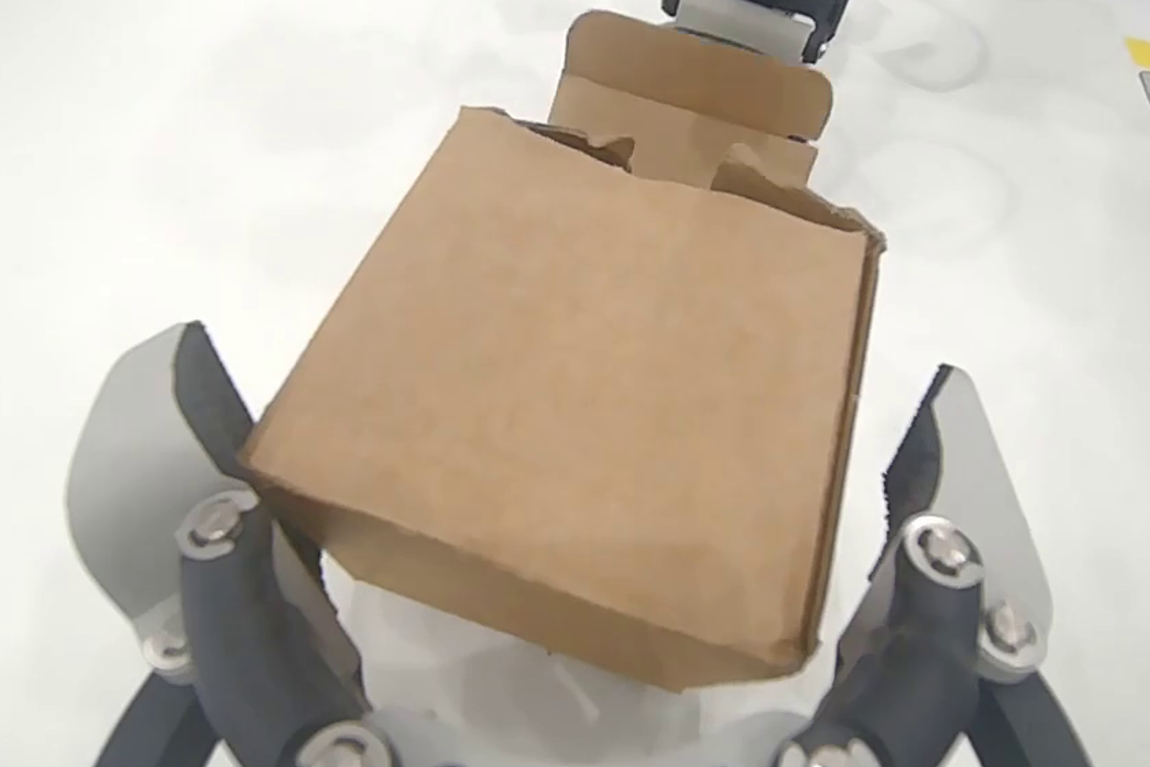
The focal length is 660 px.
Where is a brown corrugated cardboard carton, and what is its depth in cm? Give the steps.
Location: (570, 411)
Opposite edges: (367, 255), (851, 417)
Size in pixels = √((851 - 367)² + (417 - 255)²) = 510 px
True size ≈ 8.1 cm
Distance from the camera = focal length × true size / size in pixels = 660 × 8.1 / 510 = 10.5 cm
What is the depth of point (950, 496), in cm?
9.2
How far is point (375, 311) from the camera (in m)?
0.10
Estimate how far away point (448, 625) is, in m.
0.15
